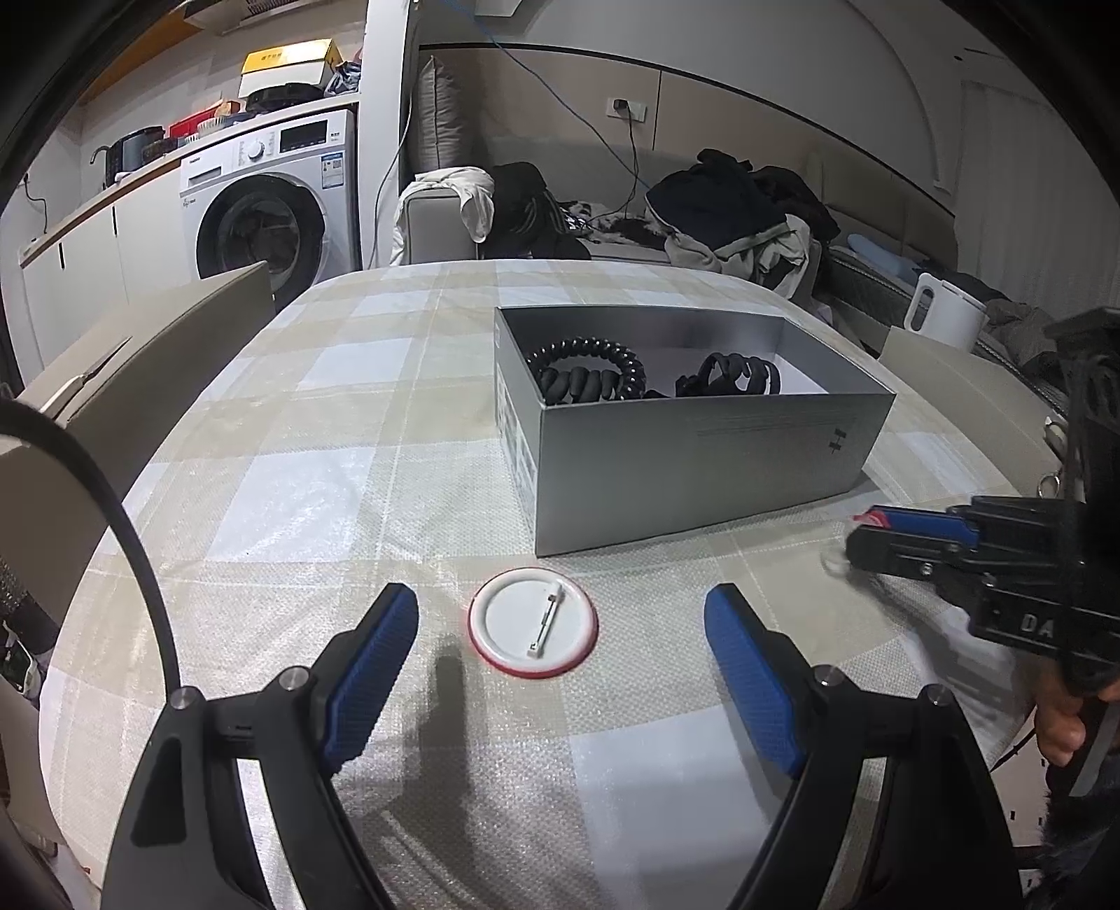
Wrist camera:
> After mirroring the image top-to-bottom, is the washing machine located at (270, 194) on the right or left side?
left
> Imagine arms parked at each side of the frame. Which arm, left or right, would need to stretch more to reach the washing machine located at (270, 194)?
right
